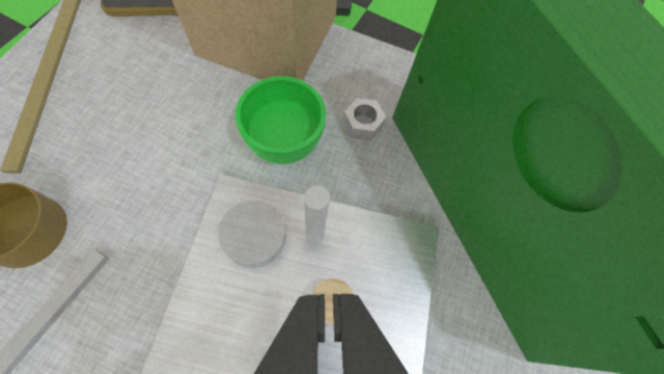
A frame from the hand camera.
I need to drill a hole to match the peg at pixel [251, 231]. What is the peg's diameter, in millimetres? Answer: Approximately 38 mm
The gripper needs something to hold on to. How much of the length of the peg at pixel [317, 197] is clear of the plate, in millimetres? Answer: Approximately 66 mm
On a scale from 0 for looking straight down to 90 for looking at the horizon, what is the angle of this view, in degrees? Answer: Approximately 23 degrees
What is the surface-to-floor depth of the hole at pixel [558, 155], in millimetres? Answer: Approximately 4 mm
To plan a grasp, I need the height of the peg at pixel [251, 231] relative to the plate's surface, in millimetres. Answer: Approximately 13 mm
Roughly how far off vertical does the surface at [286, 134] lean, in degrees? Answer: Approximately 90 degrees
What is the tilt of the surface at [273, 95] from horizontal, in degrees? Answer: Approximately 80 degrees
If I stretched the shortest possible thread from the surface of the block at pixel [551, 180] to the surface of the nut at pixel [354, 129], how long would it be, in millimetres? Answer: Approximately 10 mm
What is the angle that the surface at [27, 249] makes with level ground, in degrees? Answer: Approximately 90 degrees
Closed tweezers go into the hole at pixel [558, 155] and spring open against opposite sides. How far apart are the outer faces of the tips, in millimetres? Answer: Approximately 47 mm
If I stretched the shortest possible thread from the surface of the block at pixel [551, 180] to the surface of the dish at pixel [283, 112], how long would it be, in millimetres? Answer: Approximately 52 mm
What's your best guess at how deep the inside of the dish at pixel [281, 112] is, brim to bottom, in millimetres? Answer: Approximately 20 mm
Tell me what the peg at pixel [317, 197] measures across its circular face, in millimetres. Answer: Approximately 11 mm
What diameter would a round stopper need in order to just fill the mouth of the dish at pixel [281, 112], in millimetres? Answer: Approximately 53 mm
